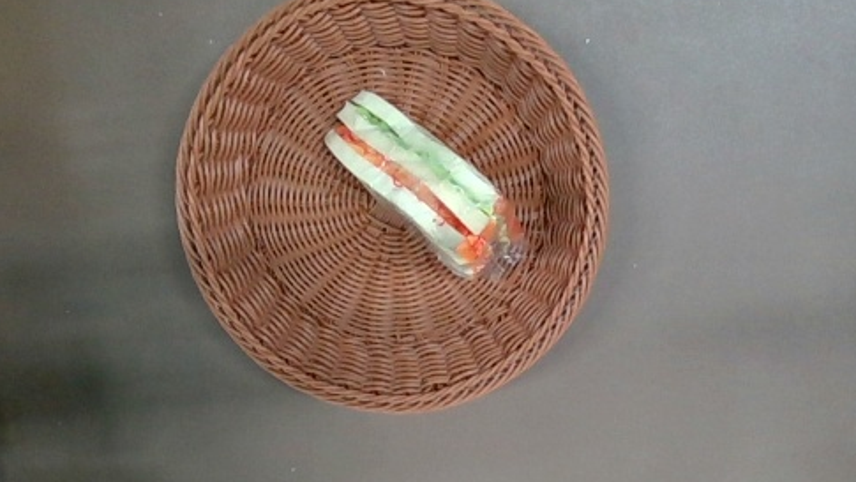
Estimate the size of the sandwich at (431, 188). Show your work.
Actual size ≈ 16.2 cm
Edges: (345, 104), (509, 264)
Size in pixels = √((509 − 345)² + (264 − 104)²) = 229 px
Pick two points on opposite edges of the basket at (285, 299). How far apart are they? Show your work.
Actual size ≈ 29.3 cm
Edges: (175, 195), (608, 195)
Size in pixels = 608 − 175 = 433 px
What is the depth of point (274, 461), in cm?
58.0
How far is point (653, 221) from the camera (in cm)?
51.7
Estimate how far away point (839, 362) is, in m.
0.549
